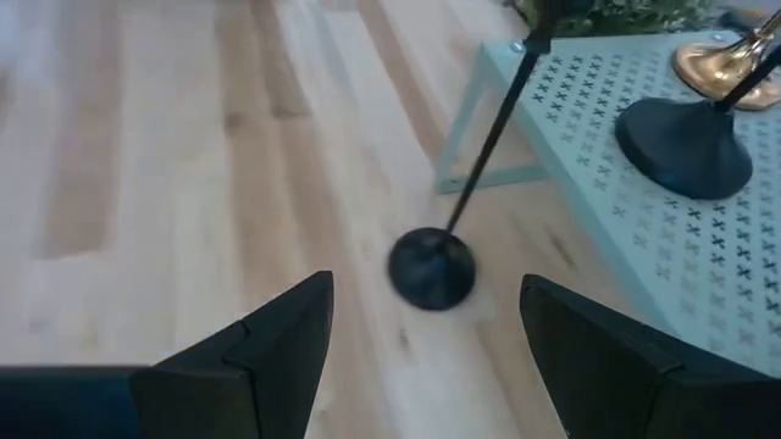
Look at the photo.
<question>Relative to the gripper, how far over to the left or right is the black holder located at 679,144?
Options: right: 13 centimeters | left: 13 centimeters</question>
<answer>right: 13 centimeters</answer>
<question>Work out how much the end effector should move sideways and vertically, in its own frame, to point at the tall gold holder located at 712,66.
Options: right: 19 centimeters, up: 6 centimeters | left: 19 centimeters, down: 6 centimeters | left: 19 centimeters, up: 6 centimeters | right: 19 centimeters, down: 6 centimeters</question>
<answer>right: 19 centimeters, up: 6 centimeters</answer>
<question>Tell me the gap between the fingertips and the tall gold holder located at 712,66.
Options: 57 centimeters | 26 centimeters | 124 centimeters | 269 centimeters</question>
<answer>26 centimeters</answer>
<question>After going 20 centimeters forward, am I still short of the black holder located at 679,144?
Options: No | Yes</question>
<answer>No</answer>
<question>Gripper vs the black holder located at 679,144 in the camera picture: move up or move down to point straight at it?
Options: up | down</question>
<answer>up</answer>
